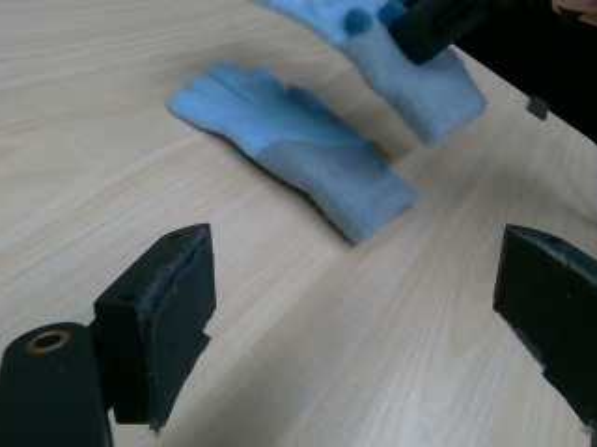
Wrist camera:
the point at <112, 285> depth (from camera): 7 cm
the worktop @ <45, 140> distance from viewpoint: 17 cm
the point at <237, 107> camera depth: 21 cm
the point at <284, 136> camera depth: 21 cm
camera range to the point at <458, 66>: 20 cm
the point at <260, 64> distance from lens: 26 cm
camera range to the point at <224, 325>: 15 cm
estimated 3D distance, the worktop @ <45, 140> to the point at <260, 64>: 14 cm
